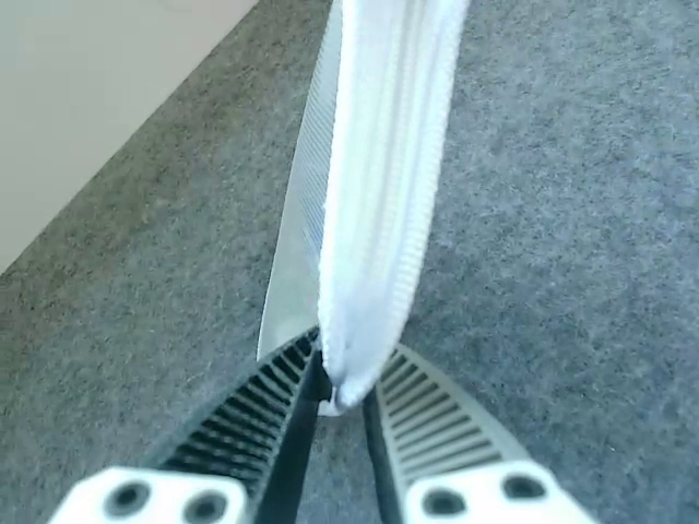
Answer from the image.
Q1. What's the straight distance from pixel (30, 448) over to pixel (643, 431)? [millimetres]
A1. That's roughly 336 millimetres.

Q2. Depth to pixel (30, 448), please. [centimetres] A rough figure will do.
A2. I'd say 30 centimetres.

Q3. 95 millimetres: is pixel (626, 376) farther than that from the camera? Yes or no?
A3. yes

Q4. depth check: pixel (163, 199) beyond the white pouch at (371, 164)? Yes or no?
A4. yes

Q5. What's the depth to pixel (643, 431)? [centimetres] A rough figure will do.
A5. Around 20 centimetres.

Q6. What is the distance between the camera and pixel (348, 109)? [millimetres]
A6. Looks like 93 millimetres.

